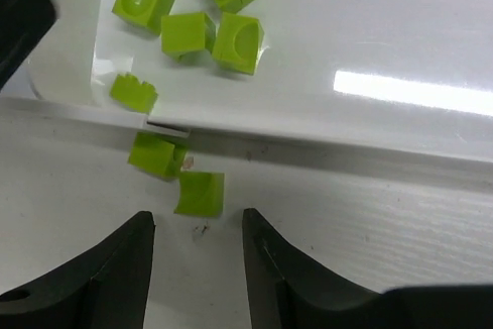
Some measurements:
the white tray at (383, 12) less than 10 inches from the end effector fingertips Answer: yes
